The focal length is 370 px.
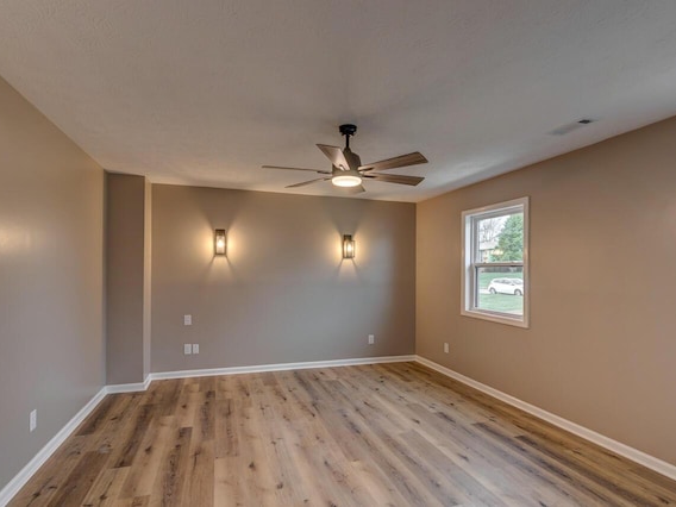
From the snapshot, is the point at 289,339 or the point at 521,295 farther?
the point at 289,339

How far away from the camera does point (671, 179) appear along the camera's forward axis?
2664mm

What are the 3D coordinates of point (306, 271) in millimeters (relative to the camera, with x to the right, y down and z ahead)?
(-456, 265, 5353)

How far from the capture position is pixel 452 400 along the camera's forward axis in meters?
4.08

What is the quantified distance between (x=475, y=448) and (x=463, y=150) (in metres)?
2.51

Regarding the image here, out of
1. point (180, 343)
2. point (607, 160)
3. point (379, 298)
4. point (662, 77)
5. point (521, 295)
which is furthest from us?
point (379, 298)

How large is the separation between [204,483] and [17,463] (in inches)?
46.3

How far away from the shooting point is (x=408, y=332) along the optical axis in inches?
231

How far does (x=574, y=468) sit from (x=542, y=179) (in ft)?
8.18

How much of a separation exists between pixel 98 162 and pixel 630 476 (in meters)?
5.21

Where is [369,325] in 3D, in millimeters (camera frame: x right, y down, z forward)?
(474, 1091, 5661)

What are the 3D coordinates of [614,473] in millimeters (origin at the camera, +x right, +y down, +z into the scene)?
(1943, 1544, 2655)

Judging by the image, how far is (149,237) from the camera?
181 inches

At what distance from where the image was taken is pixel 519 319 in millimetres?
3989

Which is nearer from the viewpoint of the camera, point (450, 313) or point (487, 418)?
point (487, 418)

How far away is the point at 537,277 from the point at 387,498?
2.53 m

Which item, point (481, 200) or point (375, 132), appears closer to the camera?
point (375, 132)

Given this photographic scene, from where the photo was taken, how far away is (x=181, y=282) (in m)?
4.80

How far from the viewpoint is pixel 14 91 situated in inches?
88.3

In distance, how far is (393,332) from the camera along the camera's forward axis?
19.0 ft

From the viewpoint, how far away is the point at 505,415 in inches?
145

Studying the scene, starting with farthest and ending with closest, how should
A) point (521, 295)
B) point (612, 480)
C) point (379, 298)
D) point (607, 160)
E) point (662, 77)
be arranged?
point (379, 298)
point (521, 295)
point (607, 160)
point (612, 480)
point (662, 77)

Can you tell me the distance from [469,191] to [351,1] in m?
3.61
